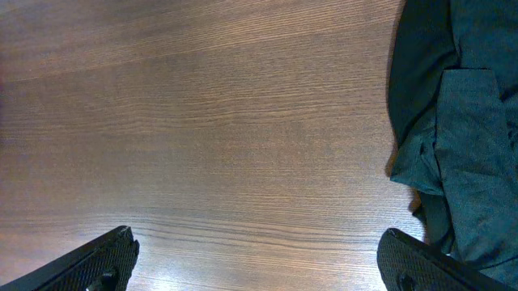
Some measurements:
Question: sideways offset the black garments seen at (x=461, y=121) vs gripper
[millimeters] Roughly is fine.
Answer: right: 210 mm

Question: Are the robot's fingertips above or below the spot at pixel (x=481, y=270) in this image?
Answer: above

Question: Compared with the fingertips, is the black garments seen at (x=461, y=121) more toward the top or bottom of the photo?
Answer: top

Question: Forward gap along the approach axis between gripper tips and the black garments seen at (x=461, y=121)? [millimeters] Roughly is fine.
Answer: 183 mm

